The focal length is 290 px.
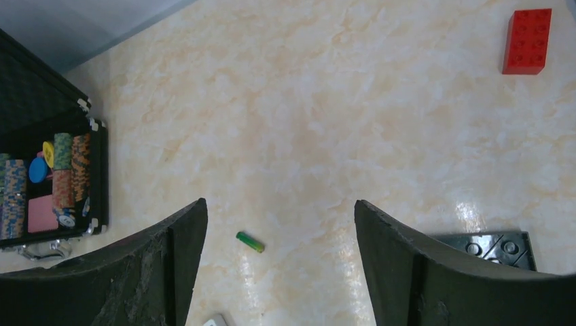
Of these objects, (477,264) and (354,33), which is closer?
(477,264)

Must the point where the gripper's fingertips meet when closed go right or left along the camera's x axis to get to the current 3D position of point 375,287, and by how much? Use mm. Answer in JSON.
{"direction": "right", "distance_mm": 38}

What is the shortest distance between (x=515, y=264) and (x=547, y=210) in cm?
6.4

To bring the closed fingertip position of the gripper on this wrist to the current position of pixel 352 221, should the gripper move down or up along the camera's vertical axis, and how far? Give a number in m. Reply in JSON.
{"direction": "down", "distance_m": 0.049}

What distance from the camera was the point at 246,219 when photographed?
1.362ft

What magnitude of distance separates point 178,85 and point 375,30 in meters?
0.325

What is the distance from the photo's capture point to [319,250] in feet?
1.217

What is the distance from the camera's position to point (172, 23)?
0.525 metres

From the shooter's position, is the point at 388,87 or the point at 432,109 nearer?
the point at 432,109

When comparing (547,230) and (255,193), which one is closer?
(547,230)

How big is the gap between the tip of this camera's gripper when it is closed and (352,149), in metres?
0.244

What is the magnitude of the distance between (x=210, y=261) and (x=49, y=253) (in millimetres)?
368

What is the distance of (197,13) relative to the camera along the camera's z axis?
507 mm

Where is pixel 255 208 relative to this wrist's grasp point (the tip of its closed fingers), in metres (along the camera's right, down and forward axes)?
(-0.042, 0.040, 0.263)

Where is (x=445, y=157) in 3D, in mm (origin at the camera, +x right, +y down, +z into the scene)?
(180, -9, 333)

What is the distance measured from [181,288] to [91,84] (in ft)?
2.068

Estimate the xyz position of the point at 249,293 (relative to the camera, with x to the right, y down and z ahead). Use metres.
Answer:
(-0.052, 0.174, 0.398)

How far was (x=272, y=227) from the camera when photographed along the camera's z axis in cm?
39.9

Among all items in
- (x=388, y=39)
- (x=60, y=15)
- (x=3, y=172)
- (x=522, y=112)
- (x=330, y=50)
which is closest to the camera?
(x=522, y=112)

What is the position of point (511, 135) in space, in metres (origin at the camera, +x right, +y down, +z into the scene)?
(0.240, -0.032, 0.313)

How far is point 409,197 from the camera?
34.2 cm

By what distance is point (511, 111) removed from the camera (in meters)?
0.316

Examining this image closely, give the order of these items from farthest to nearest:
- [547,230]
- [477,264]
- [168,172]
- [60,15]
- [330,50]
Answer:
1. [60,15]
2. [168,172]
3. [330,50]
4. [547,230]
5. [477,264]

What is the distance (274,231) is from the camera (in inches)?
15.62

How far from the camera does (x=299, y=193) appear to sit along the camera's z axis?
391 millimetres

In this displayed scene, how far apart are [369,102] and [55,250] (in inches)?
24.19

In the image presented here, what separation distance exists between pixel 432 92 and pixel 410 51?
2.34 inches
